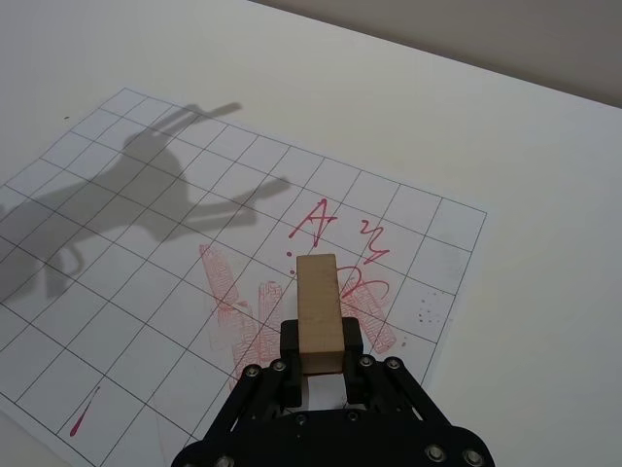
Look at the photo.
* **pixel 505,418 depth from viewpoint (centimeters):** 16.3
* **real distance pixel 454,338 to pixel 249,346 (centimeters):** 10.0
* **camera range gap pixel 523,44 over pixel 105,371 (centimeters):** 8.0
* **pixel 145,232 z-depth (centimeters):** 23.5
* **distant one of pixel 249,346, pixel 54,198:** pixel 54,198
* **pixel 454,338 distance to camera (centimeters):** 18.4
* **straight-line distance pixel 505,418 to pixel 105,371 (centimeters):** 18.8
